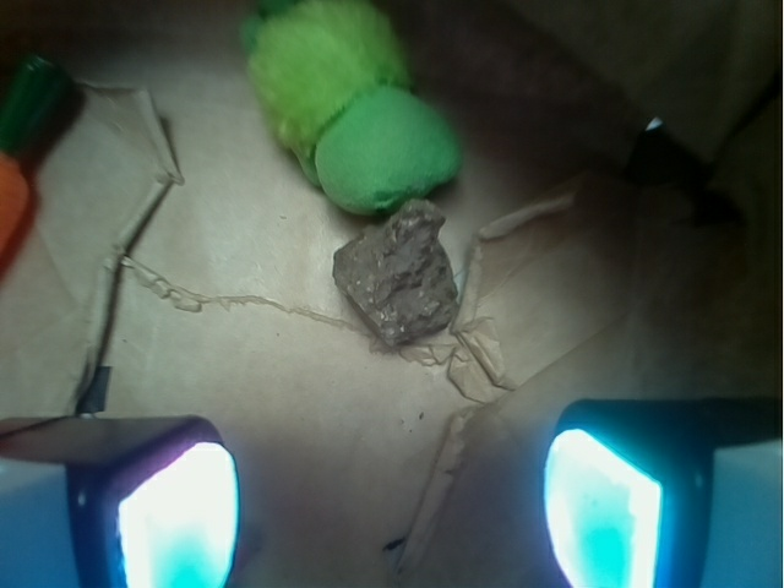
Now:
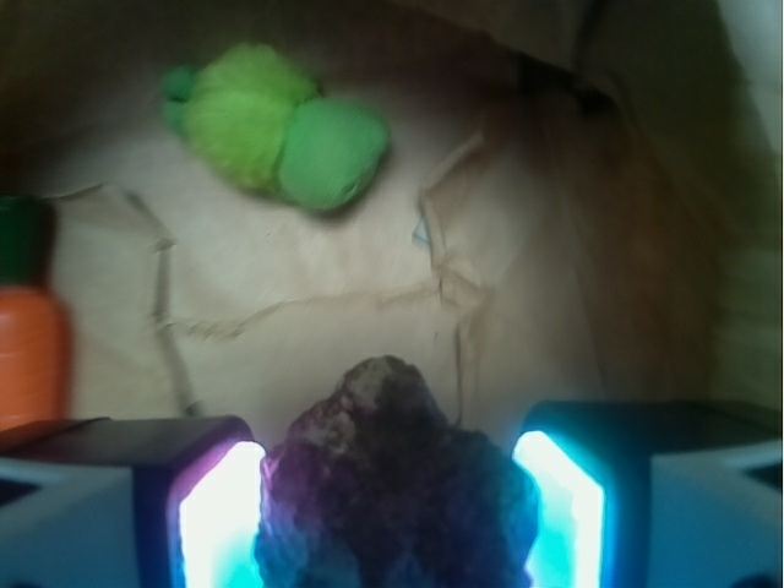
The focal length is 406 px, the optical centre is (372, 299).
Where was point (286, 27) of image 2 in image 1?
[398, 8]
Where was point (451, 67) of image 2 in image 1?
[559, 124]
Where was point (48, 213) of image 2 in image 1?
[75, 98]
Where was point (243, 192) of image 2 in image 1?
[278, 160]
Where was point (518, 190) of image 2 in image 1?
[585, 287]
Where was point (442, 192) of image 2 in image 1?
[498, 251]
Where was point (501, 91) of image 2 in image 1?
[605, 171]
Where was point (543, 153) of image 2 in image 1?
[628, 257]
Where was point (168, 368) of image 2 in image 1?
[102, 312]
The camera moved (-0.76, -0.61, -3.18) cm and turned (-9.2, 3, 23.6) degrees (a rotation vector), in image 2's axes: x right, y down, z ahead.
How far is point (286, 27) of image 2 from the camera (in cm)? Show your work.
Same point in image 1: (398, 8)
Lens distortion: too large to triangulate
Depth ~ 13.1 cm
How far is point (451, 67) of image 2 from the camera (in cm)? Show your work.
Same point in image 1: (559, 124)
Lens distortion: small
Corrected for the turn = (559, 124) rotated by (9.2, -3, -23.6) degrees = (446, -18)
Shift in y = -18 - 67 = -85 px
Pixels from centre = -18 - 299 = -317 px
Depth = (focal length * move down - pixels from centre * move ahead) / shift = (406 * (-0.61) - (-317) * (-3.18)) / (-85) = (-247.66 - 1008.06) / (-85) = -1255.72 / (-85) = 14.8 cm
